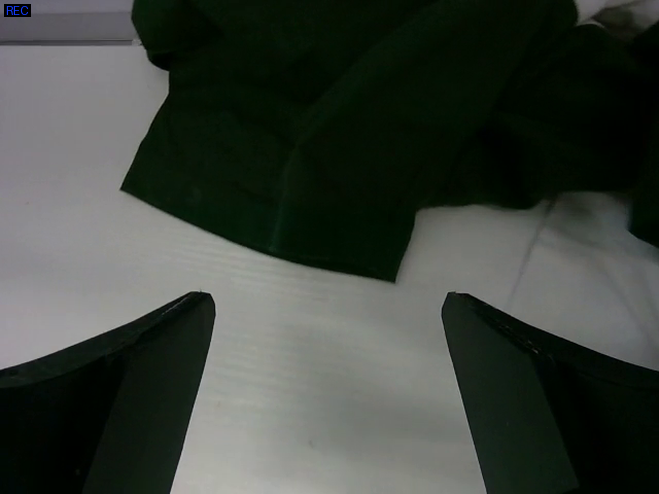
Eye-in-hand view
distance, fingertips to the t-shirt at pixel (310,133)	0.087m
